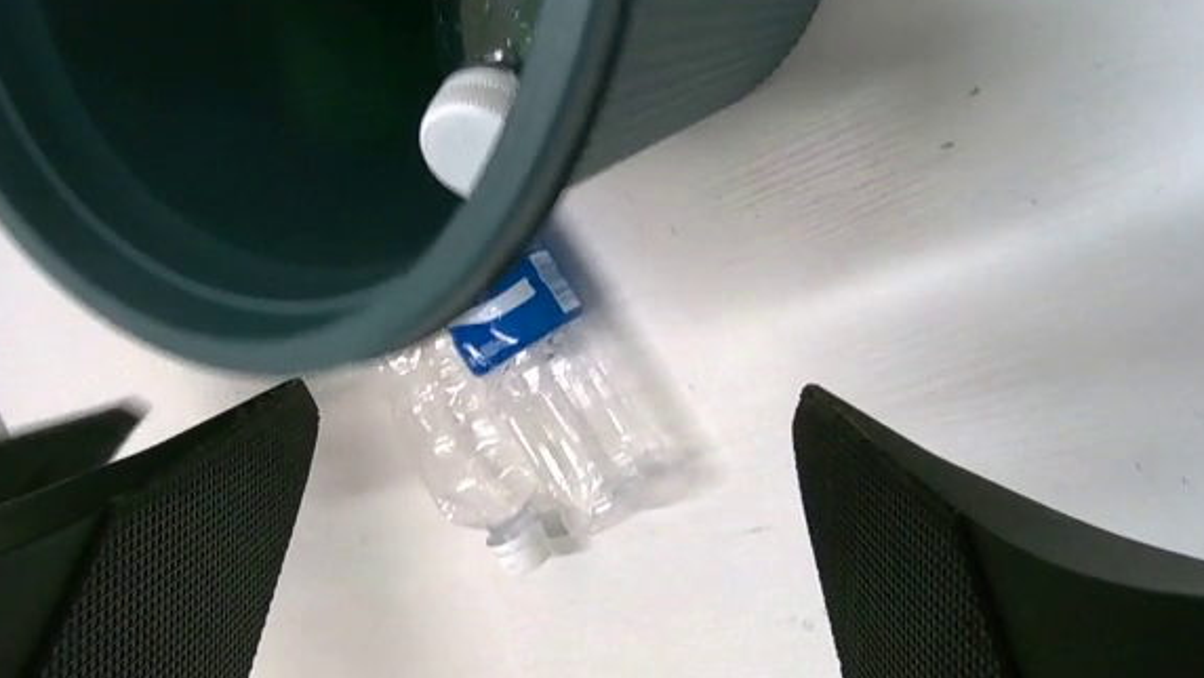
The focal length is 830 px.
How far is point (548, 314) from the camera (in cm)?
39.3
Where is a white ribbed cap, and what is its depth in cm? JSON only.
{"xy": [472, 102], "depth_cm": 17.6}
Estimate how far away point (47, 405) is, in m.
0.769
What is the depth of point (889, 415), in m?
0.368
